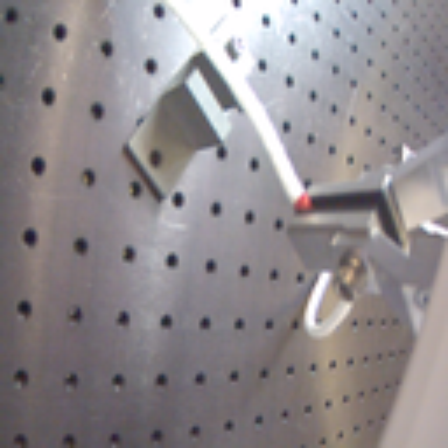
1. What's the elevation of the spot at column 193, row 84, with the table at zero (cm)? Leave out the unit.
2.9
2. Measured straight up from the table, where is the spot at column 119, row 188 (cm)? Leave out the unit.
0.0
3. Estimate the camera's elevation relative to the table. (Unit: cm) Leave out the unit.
17.4
